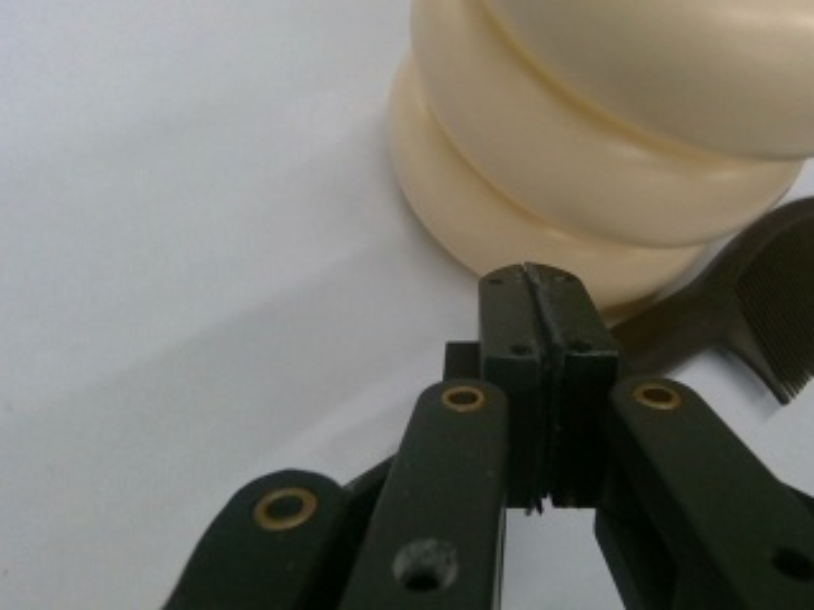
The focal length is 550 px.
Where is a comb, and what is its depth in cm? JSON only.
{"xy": [810, 273], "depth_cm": 19.1}
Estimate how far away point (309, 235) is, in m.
0.15
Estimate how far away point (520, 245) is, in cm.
13.5
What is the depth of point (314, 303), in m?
0.14
